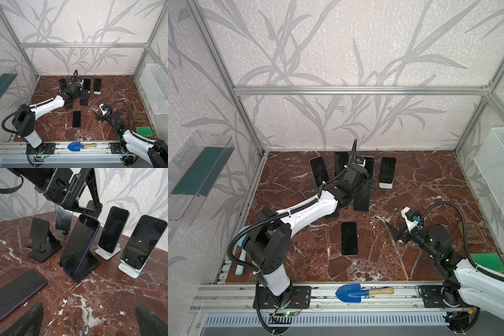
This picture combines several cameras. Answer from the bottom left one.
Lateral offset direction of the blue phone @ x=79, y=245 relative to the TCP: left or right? Left.
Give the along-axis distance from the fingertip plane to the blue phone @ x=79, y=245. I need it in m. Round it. About 0.17 m.
